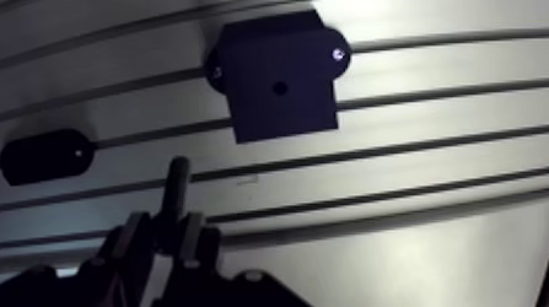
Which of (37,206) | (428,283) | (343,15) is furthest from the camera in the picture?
(428,283)

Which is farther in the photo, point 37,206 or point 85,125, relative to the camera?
point 37,206

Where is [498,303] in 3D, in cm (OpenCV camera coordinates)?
(27.9, 18.1, 51.3)

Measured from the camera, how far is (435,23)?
36.8 centimetres

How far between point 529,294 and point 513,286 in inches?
1.31

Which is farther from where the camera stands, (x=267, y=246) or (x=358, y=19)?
(x=267, y=246)

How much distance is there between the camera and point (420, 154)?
427 millimetres

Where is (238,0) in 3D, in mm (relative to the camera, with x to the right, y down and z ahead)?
(-28, -123, 363)

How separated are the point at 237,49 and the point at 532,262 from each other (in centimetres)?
41.9

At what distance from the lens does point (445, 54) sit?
38.1 centimetres

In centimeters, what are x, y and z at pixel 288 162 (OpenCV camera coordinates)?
(1.2, 0.9, 43.6)

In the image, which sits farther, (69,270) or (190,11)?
(69,270)

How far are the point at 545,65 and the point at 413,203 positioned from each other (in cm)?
19.1

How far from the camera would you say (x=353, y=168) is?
43.3cm

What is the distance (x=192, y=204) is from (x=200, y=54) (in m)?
0.150

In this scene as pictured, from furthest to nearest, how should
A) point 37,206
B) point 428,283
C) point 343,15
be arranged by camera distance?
point 428,283
point 37,206
point 343,15

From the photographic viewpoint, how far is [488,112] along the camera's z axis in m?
0.407

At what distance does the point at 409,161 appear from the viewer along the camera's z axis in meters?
0.431

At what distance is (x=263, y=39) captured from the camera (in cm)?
30.5

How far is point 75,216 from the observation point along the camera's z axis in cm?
45.4

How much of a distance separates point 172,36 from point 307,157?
0.164 metres

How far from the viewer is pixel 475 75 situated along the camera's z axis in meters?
0.390

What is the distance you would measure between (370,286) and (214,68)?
287 mm
